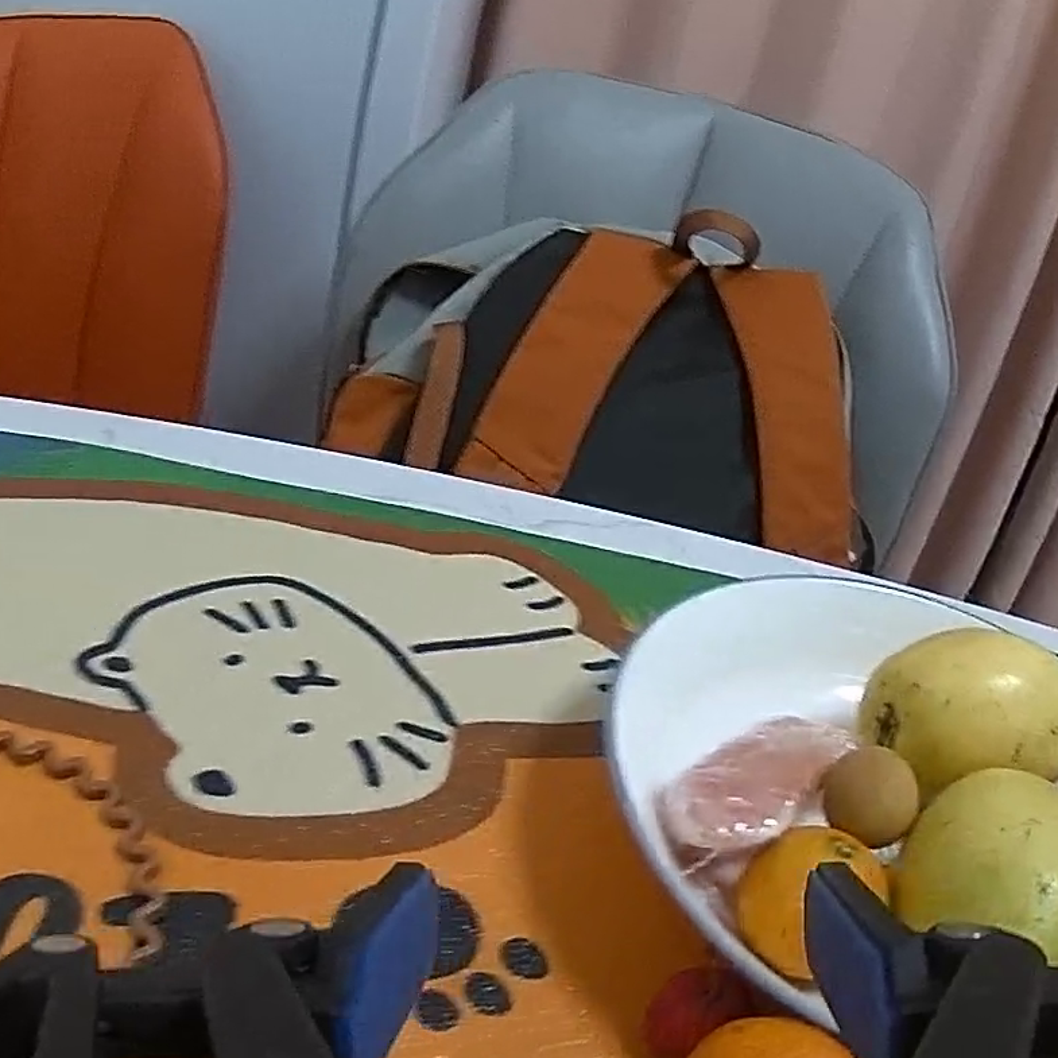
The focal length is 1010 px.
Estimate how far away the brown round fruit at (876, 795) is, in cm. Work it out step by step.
Physical size ≈ 2.6 cm
Edges: (828, 770), (915, 816)
Size in pixels = √((915 − 828)² + (816 − 770)²) = 98 px
Depth = focal length × physical size / size in pixels = 1010 × 2.6 / 98 = 26.8 cm
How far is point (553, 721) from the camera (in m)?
0.317
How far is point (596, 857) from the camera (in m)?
0.275
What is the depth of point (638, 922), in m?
0.260
